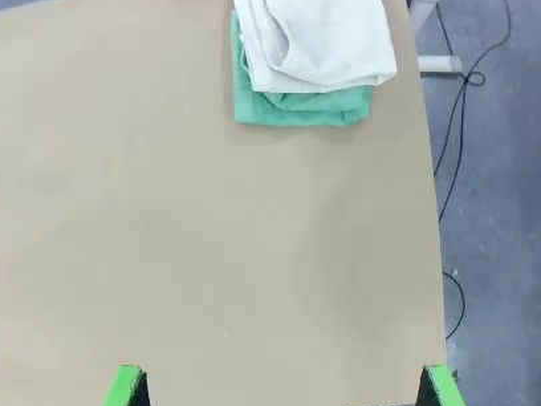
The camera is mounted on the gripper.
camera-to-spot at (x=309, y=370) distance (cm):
55.3
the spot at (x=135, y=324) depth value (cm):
56.0
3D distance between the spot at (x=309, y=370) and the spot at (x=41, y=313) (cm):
34.8
